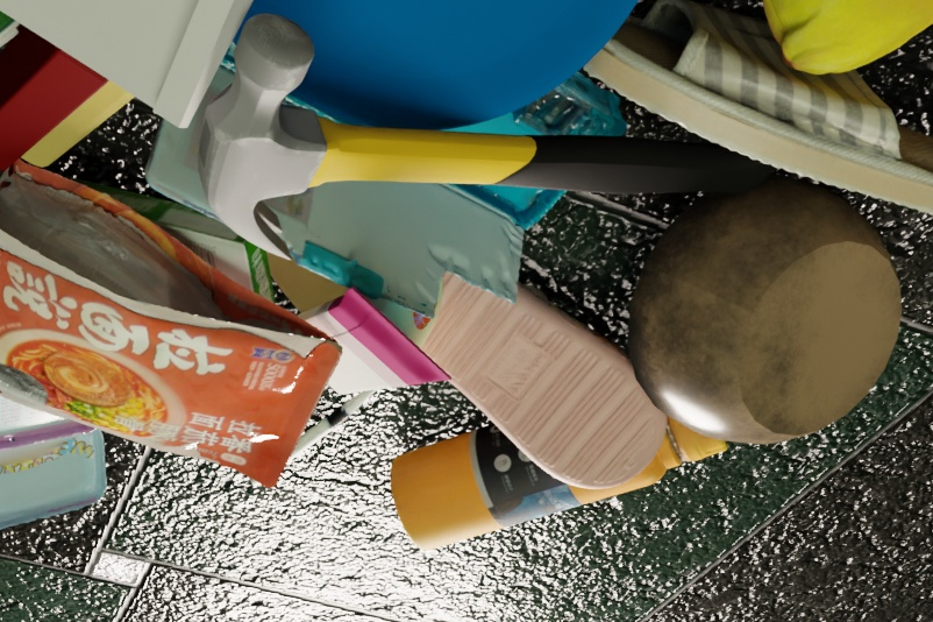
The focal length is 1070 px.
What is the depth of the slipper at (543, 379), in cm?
70.0
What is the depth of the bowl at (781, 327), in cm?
62.4
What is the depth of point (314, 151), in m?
0.503
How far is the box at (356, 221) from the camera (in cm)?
57.2
